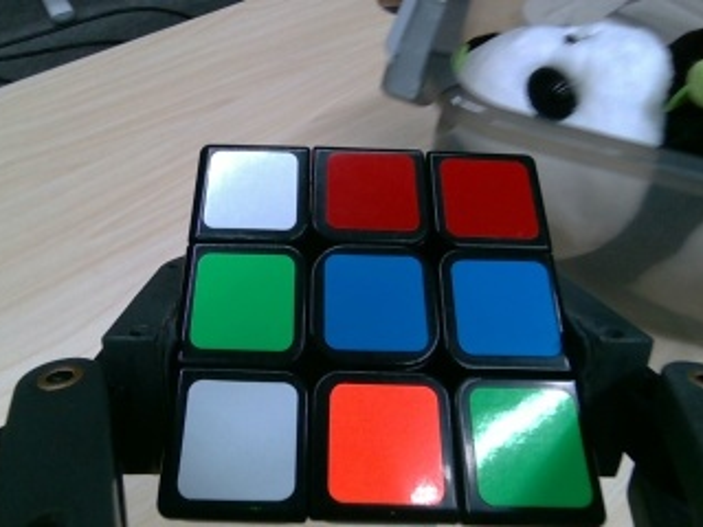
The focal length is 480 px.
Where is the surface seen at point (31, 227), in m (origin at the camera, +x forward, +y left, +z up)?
(0.286, 0.204, 0.023)

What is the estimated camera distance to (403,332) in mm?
75

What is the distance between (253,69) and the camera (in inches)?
15.21

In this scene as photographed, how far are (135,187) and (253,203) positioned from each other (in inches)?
10.37

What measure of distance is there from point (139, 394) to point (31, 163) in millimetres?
323

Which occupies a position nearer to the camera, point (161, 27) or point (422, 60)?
point (422, 60)

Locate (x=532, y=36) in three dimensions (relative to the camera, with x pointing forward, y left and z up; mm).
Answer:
(236, -86, 109)

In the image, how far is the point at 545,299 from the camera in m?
0.08

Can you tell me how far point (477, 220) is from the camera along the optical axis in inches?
3.38

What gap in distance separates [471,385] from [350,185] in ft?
0.13

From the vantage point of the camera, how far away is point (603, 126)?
0.22 meters

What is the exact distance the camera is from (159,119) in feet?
1.14

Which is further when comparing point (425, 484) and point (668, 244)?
point (668, 244)

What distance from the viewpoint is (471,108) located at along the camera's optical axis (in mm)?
185

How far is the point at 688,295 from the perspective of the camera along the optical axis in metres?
0.23

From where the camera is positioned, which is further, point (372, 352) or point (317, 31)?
point (317, 31)

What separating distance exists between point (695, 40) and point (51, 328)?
380 millimetres
